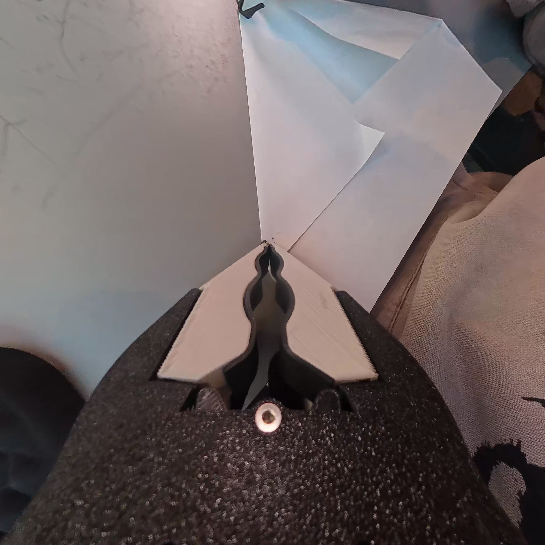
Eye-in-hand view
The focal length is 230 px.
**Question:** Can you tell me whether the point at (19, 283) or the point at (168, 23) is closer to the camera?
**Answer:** The point at (19, 283)

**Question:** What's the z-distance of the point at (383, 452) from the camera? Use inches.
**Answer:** 1.8 inches

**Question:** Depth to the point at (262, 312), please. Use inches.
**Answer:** 5.9 inches

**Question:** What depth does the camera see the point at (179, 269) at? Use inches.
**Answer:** 5.5 inches

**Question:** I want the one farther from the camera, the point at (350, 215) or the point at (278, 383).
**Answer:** The point at (350, 215)

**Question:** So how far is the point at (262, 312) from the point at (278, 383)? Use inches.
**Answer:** 1.8 inches

